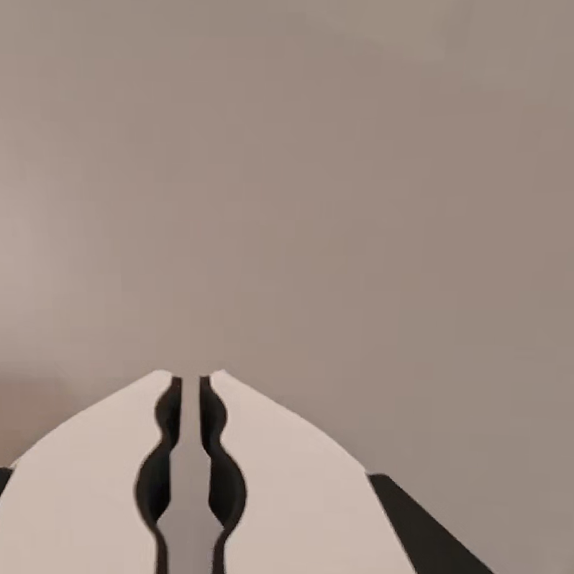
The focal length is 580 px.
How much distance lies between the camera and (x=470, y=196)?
0.727 feet

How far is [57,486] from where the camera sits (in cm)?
8.3

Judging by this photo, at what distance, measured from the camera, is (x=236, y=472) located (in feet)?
0.304

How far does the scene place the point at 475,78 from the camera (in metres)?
0.244

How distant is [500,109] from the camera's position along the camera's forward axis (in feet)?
0.778

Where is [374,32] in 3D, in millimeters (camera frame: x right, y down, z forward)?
(28, -90, 254)

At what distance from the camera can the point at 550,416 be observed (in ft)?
0.610

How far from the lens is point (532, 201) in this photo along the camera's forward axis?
22.0 cm

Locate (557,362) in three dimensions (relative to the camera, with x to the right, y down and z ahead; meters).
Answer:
(0.081, 0.027, 0.194)

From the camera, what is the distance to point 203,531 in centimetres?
16.8

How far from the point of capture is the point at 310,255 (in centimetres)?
21.2

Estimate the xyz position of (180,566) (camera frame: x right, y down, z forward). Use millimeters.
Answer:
(-33, 87, 163)
